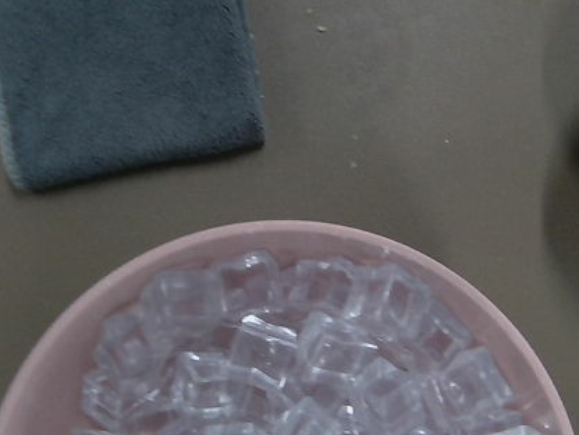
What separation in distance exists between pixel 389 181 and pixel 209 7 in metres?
0.12

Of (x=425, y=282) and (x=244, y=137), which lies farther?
(x=244, y=137)

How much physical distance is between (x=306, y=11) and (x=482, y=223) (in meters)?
0.13

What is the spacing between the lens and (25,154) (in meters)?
0.30

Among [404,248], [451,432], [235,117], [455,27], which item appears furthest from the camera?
[455,27]

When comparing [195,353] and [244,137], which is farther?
[244,137]

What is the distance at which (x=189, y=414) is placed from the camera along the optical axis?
0.26m

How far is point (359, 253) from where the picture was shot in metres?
0.23

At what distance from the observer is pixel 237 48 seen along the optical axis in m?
0.30

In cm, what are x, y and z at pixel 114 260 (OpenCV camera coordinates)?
(-8.5, 2.1, 31.1)

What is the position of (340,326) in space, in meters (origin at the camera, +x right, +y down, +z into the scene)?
(0.020, 0.042, 0.247)

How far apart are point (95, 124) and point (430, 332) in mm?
179

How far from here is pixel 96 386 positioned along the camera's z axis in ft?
0.81

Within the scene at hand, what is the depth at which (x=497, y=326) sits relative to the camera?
21.3 cm

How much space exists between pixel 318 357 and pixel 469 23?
0.18 metres

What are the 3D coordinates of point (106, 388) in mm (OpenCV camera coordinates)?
(-72, 67, 249)

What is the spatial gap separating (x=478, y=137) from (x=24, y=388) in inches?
9.09

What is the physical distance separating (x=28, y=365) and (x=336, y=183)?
166 mm

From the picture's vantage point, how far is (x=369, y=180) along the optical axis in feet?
1.03

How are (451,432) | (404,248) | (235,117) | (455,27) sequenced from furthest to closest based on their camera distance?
(455,27), (235,117), (451,432), (404,248)

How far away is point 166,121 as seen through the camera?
0.30 m

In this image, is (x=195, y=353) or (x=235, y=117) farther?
(x=235, y=117)

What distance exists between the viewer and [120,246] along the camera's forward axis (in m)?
0.31
